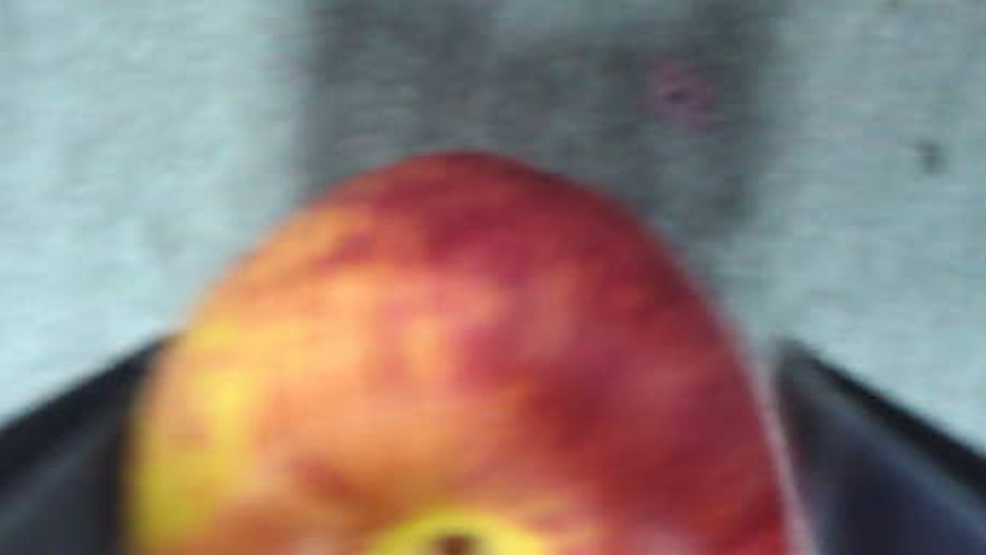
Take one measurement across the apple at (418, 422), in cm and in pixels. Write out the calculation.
Physical size ≈ 6.4 cm
Edge pixels: (133, 422), (766, 422)
Size in the image = 766 − 133 = 633 px
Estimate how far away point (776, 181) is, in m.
0.147
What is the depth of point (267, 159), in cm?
15.4
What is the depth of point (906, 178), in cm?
14.5
